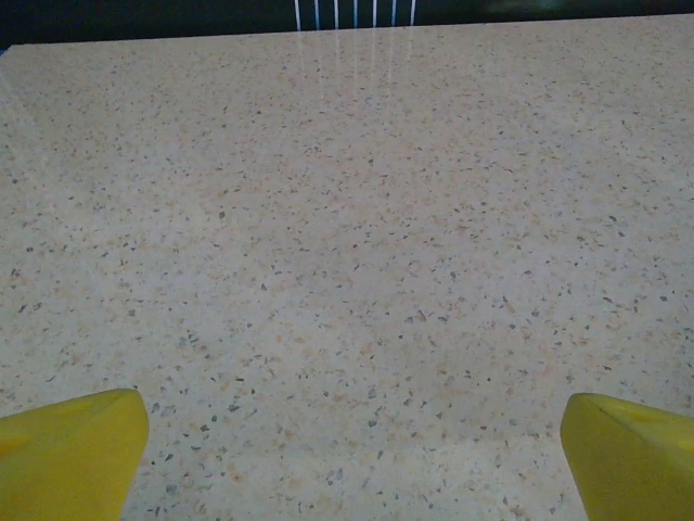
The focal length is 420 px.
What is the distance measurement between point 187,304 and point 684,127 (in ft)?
1.08

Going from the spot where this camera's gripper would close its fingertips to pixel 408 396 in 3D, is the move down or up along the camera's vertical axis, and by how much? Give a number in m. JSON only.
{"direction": "down", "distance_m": 0.019}

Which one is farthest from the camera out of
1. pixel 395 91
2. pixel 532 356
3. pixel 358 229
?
pixel 395 91

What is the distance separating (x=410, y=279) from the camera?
0.20 meters

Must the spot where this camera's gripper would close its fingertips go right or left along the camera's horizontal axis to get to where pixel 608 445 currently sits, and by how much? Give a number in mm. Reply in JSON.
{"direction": "right", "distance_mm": 47}

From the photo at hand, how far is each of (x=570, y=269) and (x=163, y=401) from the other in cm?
19.1

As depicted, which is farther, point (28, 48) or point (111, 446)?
point (28, 48)

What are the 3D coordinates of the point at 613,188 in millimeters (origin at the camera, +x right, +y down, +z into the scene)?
(154, -41, 241)

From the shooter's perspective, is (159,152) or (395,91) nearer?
(159,152)

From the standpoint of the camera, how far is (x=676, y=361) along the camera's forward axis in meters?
0.17

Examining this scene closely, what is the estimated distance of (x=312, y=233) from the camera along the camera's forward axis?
222 millimetres

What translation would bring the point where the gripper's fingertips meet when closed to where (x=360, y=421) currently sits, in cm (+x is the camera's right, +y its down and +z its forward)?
(0.4, 2.6, 6.5)

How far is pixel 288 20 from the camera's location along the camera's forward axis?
40.6 cm

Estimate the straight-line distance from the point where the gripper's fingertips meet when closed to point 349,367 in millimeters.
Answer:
80

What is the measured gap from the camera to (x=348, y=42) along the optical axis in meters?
0.38

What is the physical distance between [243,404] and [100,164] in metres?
0.20

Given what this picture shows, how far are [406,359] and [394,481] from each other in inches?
1.83

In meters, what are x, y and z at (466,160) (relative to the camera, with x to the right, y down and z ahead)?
(0.074, -0.062, 0.260)

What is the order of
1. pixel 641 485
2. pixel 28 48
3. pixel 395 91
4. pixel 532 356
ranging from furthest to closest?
pixel 28 48
pixel 395 91
pixel 532 356
pixel 641 485

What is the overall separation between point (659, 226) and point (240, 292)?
0.720 feet

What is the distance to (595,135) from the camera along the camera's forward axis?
0.28 m

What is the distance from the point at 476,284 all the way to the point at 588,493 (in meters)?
0.12

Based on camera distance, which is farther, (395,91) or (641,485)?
(395,91)

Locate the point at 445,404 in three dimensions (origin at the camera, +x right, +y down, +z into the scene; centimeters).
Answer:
(3.8, 5.5, 16.1)

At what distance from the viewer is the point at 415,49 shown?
1.199ft

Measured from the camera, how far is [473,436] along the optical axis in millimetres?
153

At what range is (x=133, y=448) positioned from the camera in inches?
3.55
